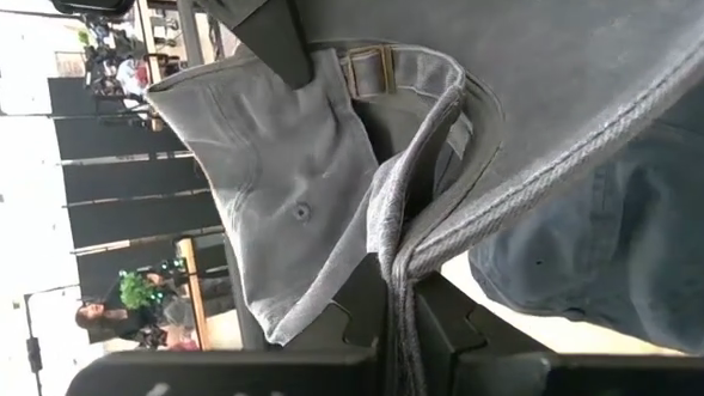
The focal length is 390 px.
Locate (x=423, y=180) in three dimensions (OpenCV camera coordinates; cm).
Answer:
(2.0, -0.5, 10.9)

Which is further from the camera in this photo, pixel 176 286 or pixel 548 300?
pixel 176 286

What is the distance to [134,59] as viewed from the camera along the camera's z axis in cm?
306.6

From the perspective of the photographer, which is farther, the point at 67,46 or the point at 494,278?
the point at 67,46

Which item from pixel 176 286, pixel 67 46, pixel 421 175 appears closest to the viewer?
pixel 421 175

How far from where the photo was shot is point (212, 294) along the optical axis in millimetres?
2773

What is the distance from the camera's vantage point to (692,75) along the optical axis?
9.3 cm

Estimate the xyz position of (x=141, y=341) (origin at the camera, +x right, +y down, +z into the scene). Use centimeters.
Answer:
(-150.2, 102.6, 276.3)

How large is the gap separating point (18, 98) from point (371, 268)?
4105 mm

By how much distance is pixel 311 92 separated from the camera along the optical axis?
0.169 metres

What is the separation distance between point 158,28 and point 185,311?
85.74 inches

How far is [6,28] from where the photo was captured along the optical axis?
10.211ft

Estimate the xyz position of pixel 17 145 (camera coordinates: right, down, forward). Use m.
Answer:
(-2.779, -0.436, 3.272)

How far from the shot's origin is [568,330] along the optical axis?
0.293 metres

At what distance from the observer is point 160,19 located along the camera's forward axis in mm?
3082

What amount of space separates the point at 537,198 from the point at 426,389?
0.048m

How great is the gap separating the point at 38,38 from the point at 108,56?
0.725m

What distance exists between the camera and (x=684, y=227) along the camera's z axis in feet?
0.583

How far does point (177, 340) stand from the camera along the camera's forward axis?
282.9 centimetres

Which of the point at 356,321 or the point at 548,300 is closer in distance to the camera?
the point at 356,321

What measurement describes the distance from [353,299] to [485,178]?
49 millimetres

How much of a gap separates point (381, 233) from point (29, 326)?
4.060 meters

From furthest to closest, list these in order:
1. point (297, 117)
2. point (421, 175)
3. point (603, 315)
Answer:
point (603, 315) > point (297, 117) > point (421, 175)
